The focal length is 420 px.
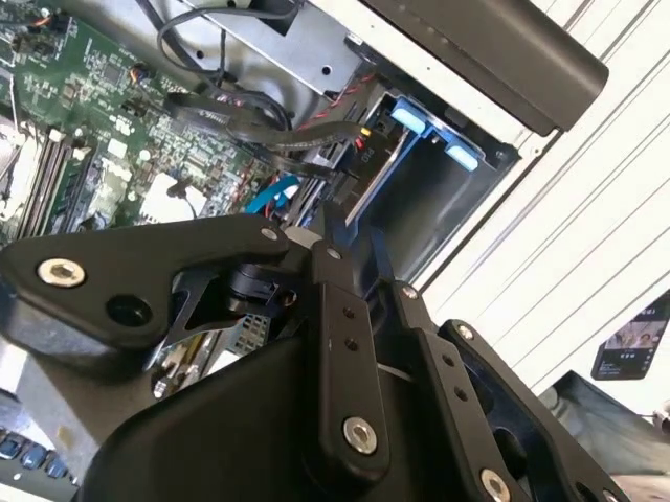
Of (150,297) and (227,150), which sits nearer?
(150,297)

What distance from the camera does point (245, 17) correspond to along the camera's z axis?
225 mm

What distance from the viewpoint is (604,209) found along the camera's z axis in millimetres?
365

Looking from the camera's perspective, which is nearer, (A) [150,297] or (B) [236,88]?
(A) [150,297]

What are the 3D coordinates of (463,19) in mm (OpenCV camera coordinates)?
(51, -90, 161)

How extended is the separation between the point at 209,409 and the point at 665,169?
1.381 ft

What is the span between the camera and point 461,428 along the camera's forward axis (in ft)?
0.252

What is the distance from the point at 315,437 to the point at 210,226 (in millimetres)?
59

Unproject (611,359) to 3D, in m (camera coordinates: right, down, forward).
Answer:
(0.391, 0.155, 0.576)

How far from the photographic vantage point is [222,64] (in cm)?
30.3

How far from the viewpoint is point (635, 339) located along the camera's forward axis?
55.5cm

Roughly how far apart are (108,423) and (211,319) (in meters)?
0.043

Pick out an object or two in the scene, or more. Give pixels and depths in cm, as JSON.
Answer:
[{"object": "green motherboard", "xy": [94, 127], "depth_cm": 33.4}]

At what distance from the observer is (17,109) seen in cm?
32.5

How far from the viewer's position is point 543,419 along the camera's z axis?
9.5 centimetres

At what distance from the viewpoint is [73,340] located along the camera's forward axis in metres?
0.065

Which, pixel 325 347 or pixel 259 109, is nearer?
pixel 325 347
